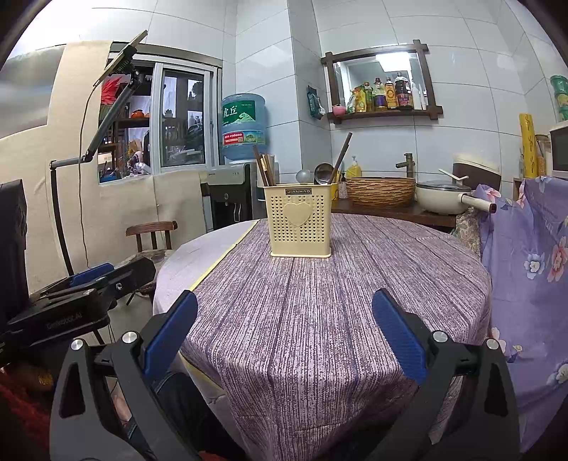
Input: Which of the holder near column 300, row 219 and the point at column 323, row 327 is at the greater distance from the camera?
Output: holder near column 300, row 219
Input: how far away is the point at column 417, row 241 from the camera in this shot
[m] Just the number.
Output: 0.496
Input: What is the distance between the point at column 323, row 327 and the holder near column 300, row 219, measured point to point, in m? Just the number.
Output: 0.245
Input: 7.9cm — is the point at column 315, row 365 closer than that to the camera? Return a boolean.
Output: false
